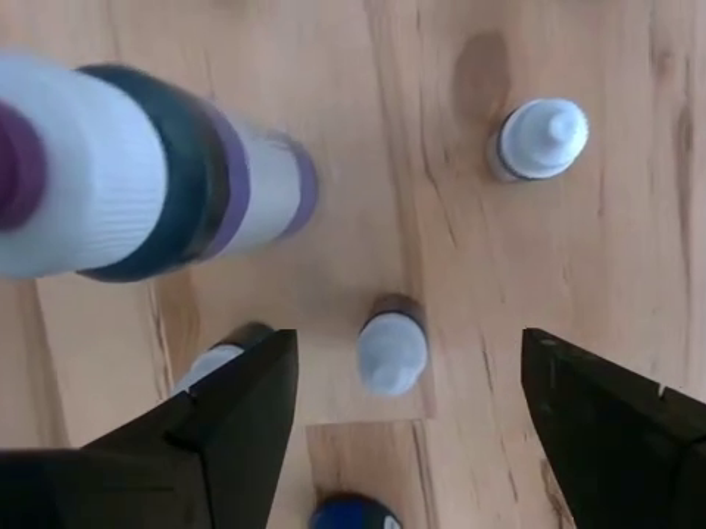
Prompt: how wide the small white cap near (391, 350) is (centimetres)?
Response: Approx. 1.8 centimeters

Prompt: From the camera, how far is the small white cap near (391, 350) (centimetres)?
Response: Approx. 11.7 centimeters

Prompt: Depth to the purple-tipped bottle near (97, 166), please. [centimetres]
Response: Approx. 5.6 centimeters

